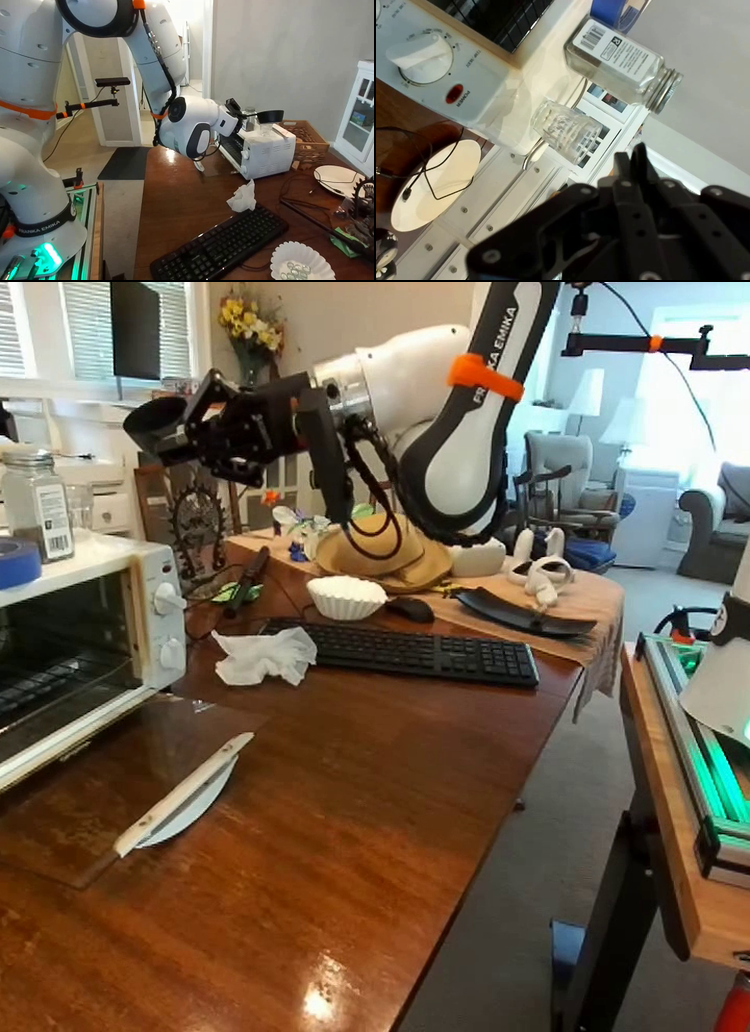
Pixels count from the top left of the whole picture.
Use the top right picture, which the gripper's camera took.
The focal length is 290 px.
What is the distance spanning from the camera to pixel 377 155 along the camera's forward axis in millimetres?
444

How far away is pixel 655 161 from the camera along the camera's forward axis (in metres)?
2.361

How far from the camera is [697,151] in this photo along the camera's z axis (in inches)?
95.69

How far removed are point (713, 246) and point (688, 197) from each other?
37 millimetres

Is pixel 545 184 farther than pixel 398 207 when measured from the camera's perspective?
Yes

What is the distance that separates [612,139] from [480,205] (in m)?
0.961

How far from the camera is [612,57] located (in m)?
0.249

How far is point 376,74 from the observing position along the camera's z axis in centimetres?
22.5

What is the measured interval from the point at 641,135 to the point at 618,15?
7.509 ft

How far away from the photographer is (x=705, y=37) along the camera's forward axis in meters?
1.750

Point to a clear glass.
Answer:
(566, 130)

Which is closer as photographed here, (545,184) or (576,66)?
(576,66)

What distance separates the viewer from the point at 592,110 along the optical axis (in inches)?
82.15

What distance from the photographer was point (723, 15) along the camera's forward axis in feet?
5.220

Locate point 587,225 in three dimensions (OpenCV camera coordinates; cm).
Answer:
(1.1, 3.7, 12.1)

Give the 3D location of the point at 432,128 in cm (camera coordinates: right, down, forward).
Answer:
(-22.9, -2.0, 51.7)

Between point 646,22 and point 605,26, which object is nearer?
point 605,26

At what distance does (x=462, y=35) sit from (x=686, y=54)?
77.95 inches
